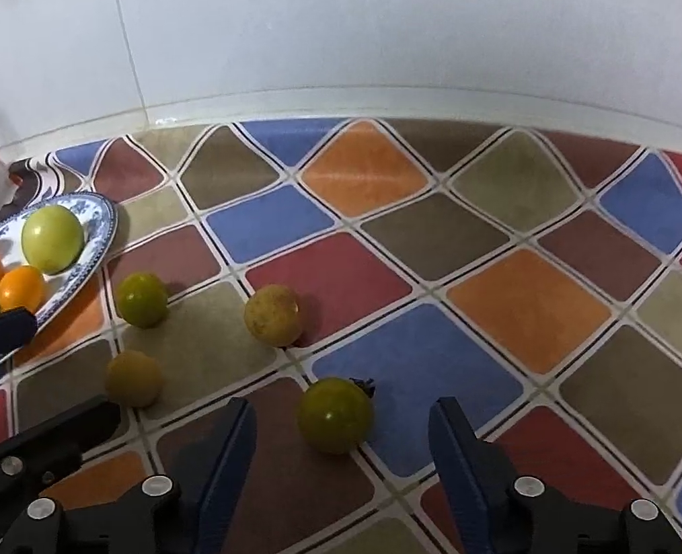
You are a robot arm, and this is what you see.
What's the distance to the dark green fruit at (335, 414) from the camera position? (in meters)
0.136
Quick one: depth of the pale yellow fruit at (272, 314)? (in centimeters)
17.4
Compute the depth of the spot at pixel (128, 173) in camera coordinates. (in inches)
12.9
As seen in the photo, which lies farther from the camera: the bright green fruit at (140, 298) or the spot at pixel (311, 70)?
spot at pixel (311, 70)
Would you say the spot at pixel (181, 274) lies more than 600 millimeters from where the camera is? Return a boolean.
false
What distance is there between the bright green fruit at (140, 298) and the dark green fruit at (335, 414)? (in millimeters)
120
